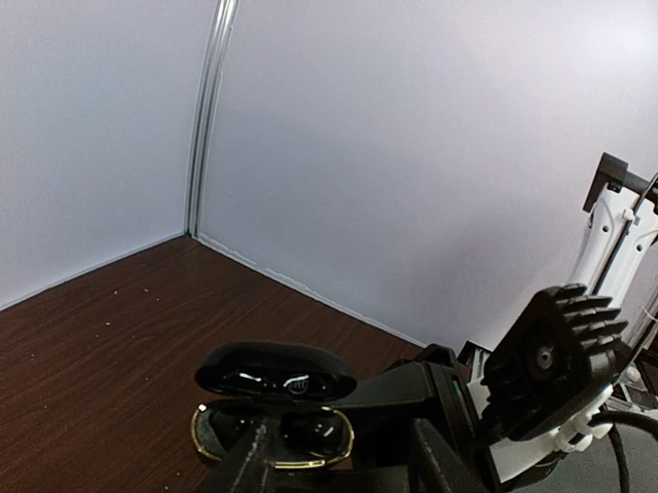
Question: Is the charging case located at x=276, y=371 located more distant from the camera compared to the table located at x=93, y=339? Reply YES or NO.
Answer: NO

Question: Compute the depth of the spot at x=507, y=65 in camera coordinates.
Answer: 46.5cm

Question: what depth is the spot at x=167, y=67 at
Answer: 57.9cm

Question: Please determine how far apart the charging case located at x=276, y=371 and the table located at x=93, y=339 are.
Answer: 48.1cm

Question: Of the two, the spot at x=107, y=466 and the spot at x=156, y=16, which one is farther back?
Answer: The spot at x=156, y=16

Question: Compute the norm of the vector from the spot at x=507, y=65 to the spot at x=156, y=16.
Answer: 64.7cm

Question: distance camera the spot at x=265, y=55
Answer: 63.5cm

